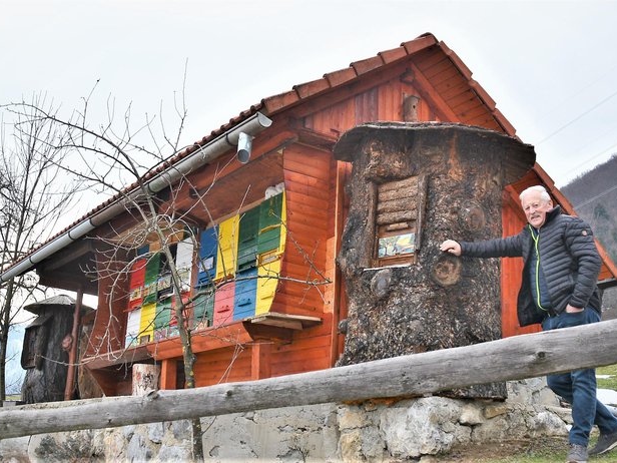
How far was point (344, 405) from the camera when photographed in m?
6.56

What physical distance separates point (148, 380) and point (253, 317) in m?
2.91

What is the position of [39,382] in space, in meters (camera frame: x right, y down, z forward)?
(-4.94, 2.77, 12.73)

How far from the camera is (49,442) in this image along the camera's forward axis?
965 cm

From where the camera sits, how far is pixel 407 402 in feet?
19.8

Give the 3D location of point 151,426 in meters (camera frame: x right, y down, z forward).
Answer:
(-1.89, 2.35, 8.35)

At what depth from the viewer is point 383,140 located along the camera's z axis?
22.8 ft

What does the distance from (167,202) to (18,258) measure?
4.14 metres

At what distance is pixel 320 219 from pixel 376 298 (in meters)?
2.00

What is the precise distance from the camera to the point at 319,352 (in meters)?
7.81

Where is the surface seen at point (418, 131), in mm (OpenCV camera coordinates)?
(1080, -982, 6848)

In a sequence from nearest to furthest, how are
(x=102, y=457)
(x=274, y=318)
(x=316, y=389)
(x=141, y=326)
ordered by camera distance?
(x=316, y=389) < (x=274, y=318) < (x=102, y=457) < (x=141, y=326)

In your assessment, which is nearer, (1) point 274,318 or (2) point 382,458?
(2) point 382,458

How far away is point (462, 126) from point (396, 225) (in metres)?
1.14

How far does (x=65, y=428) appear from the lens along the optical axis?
6.91 meters

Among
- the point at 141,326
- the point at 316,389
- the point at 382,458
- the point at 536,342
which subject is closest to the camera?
the point at 536,342

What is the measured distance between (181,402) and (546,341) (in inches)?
125

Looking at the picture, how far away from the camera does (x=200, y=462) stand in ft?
19.6

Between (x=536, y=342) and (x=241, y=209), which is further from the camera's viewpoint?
(x=241, y=209)

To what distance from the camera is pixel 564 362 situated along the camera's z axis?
376cm

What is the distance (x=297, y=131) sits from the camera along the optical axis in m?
8.01

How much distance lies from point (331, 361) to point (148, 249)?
17.7ft
